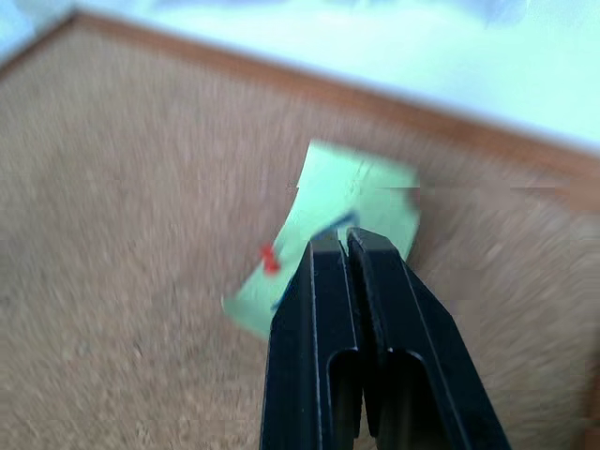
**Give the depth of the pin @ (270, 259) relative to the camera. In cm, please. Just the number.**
15.0

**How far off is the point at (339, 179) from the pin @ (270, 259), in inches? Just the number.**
1.8

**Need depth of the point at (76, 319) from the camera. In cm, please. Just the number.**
14.9

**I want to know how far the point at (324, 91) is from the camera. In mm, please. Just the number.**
202

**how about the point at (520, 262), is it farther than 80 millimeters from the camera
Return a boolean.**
True

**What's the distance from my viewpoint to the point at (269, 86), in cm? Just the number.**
21.0

